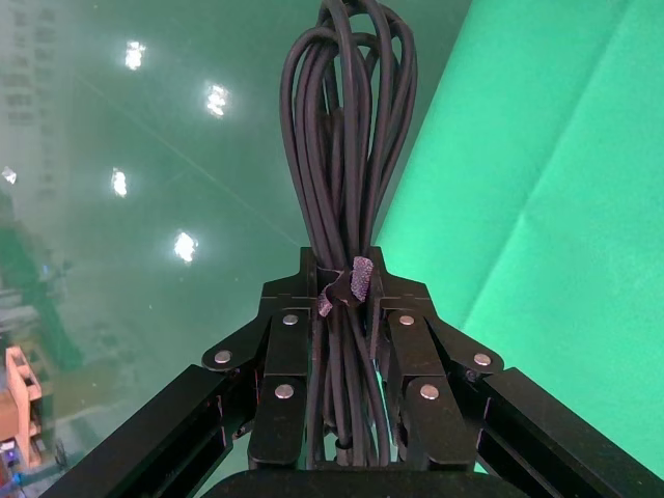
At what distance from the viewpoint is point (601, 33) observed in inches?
12.69

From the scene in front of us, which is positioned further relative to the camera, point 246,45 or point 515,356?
point 246,45

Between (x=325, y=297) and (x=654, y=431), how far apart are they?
1.094 feet

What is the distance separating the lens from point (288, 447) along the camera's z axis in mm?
80

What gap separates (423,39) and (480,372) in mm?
364

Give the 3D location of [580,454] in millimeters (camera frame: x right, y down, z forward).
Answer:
(45, 37, 82)

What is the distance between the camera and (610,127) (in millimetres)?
328

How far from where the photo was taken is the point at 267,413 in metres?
0.088

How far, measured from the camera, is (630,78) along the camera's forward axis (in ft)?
1.040

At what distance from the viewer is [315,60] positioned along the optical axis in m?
0.144

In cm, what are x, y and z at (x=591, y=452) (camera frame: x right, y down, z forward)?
(4.7, 3.7, 8.3)

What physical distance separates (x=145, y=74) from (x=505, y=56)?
556mm

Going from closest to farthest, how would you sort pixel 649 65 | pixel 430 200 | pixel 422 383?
1. pixel 422 383
2. pixel 649 65
3. pixel 430 200

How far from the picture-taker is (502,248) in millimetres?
390

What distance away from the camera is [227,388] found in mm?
101

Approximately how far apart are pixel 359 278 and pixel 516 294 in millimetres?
284

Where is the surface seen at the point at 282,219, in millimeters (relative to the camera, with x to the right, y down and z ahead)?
(-61, -36, 553)

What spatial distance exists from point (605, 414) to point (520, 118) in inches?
9.64

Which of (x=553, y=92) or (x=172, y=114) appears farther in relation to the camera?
(x=172, y=114)

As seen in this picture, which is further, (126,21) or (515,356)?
(126,21)

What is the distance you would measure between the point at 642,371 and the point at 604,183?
0.472ft

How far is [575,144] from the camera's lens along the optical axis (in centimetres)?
34.4

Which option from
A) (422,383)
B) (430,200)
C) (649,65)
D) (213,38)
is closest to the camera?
(422,383)
